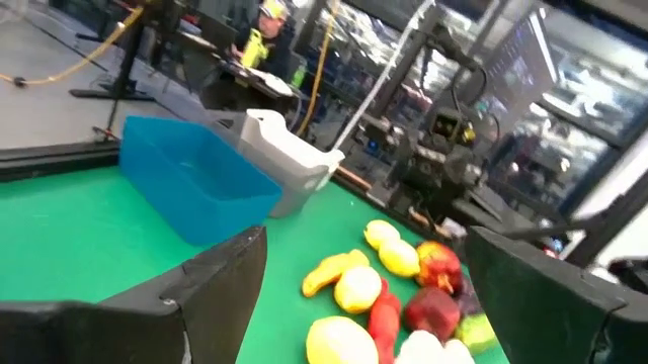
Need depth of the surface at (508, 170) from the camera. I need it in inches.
130.5
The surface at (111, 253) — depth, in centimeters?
29.5
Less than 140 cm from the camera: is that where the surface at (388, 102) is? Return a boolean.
true
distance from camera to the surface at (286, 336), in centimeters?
31.4
